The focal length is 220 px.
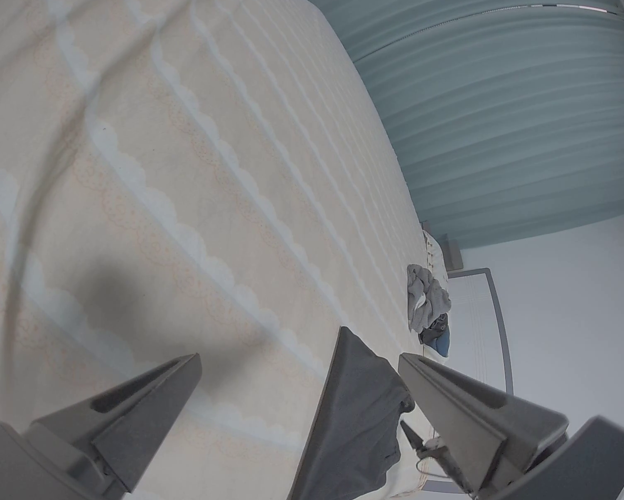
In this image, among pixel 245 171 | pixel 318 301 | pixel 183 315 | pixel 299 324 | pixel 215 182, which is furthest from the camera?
pixel 318 301

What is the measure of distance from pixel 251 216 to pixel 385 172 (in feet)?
2.19

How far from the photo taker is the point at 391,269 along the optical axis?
50.1 cm

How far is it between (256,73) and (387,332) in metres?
0.48

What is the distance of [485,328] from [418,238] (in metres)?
0.79

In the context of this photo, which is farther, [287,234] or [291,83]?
[291,83]

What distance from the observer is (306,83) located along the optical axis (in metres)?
0.32

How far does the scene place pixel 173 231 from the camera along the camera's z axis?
0.376 ft

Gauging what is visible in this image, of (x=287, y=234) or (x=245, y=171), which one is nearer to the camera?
(x=245, y=171)

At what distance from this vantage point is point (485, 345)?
1046 mm

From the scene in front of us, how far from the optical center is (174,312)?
106mm

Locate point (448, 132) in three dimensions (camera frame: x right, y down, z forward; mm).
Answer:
(897, -764, 1176)

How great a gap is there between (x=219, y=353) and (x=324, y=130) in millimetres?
345

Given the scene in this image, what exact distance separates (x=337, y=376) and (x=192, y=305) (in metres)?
0.18

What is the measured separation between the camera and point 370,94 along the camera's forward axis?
1.18m

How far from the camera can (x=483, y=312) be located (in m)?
1.20

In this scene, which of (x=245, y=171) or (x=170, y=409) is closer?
(x=170, y=409)

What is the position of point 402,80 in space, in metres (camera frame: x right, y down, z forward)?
(0.569, -1.035, 1.068)

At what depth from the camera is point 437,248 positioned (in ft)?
4.44

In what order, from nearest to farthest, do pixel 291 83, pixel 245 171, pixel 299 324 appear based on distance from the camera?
pixel 245 171 → pixel 299 324 → pixel 291 83

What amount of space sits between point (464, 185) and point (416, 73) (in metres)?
0.83

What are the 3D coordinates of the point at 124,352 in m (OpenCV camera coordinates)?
(-0.093, 0.051, 0.078)

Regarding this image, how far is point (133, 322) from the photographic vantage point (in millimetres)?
86
